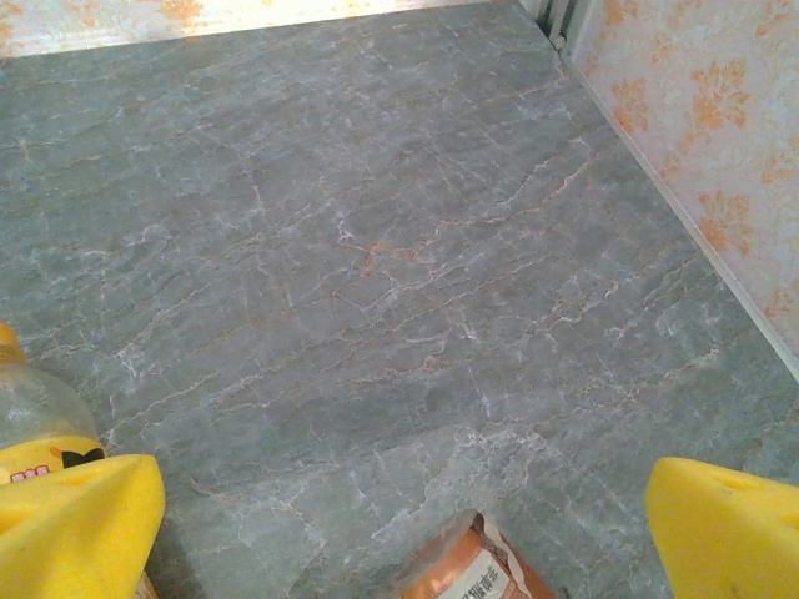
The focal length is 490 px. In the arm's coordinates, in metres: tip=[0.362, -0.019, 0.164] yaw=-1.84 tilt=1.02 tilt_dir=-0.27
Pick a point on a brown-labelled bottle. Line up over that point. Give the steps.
Brown-labelled bottle: at (468, 568)
Going straight down, the gripper lands at: (404, 551)
Error right in the image ≈ 0.020 m
Error up in the image ≈ -0.010 m
Image right, in the arm's axes = (cos(yaw), sin(yaw)) = (cos(-1.84), sin(-1.84)) = (-0.266, -0.964)
Image up, in the arm's axes = (-sin(yaw), cos(yaw)) = (0.964, -0.266)
Move = error right × image right + error up × image up = 0.020 × (-0.266, -0.964) + (-0.010) × (0.964, -0.266) = (-0.015, -0.017) m
New position = tip + move = (0.362, -0.019) + (-0.015, -0.017) = (0.347, -0.036) m
Distance to move = √((-0.015)² + (-0.017)²) = 0.023 m
Lined up to begin with (within 0.02 m)? 0.023 ≥ 0.02, so no
